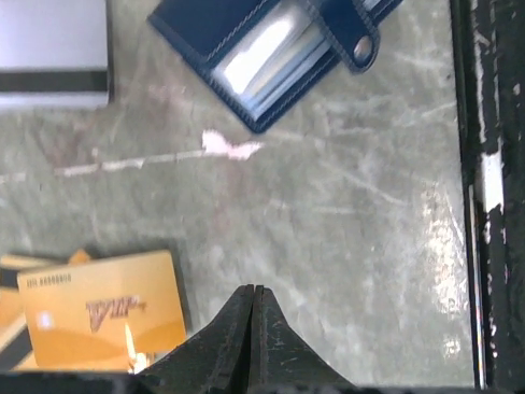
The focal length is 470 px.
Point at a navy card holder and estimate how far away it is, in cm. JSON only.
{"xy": [260, 36], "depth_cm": 20.5}
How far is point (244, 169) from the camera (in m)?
0.249
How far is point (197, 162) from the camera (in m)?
0.250
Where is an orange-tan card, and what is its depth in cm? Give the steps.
Position in the image: (99, 299)
Edge pixels: (30, 327), (180, 305)
Apparent span = √((180 − 30)² + (327 − 305)²) = 152 px
Real span ≈ 8.4 cm
Distance from the camera = focal length × real span ÷ apparent span = 470 × 8.4 ÷ 152 = 26.0 cm
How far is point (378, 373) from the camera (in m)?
0.261
